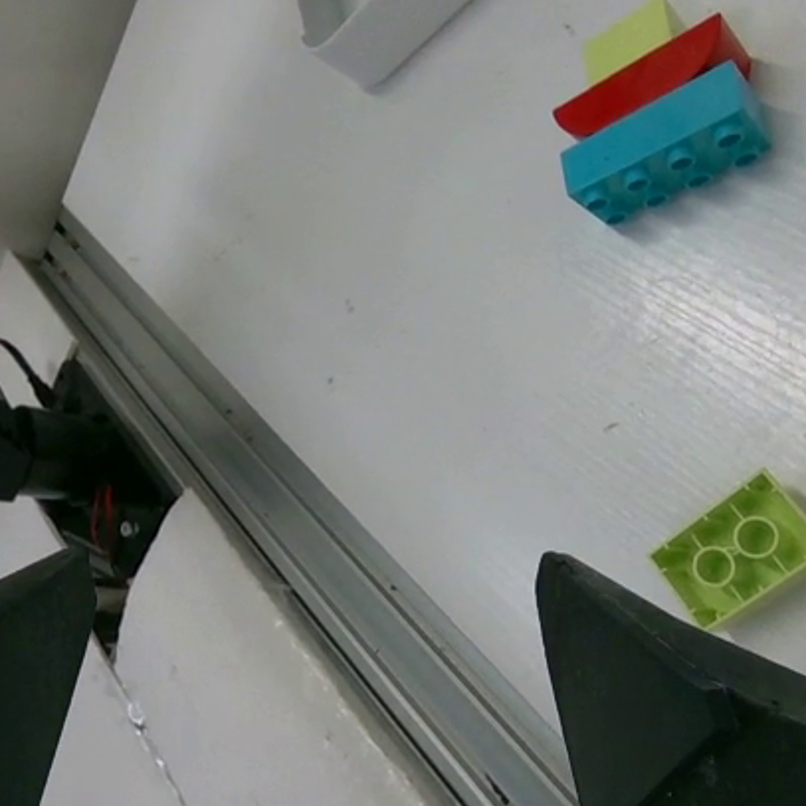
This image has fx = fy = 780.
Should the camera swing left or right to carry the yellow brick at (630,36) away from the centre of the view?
left
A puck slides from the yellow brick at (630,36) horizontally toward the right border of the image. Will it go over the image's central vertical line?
no
